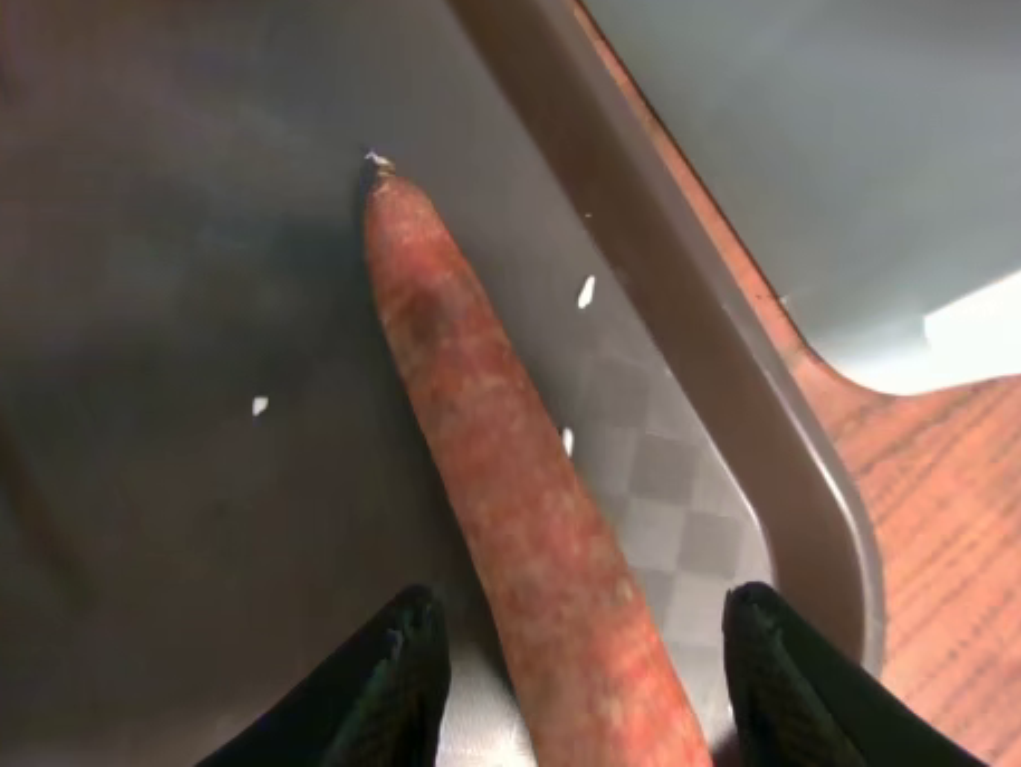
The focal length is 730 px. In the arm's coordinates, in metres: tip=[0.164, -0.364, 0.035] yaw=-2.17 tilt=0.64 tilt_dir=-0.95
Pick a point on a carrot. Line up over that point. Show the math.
Carrot: at (606, 709)
Where the gripper would land: (544, 599)
Error right in the picture ≈ 0.009 m
Error up in the picture ≈ -0.017 m
Picture right, in the arm's axes = (cos(yaw), sin(yaw)) = (cos(-2.17), sin(-2.17)) = (-0.564, -0.826)
Picture up, in the arm's axes = (-sin(yaw), cos(yaw)) = (0.826, -0.564)
Move = error right * picture right + error up * picture up = 0.009 * (-0.564, -0.826) + (-0.017) * (0.826, -0.564) = (-0.019, 0.002) m
Target = tip + move = (0.164, -0.364) + (-0.019, 0.002) = (0.145, -0.362) m
Length of the move = sqrt((-0.019)^2 + 0.002^2) = 0.019 m
Lined up to begin with (within 0.02 m)? 0.019 < 0.02, so yes
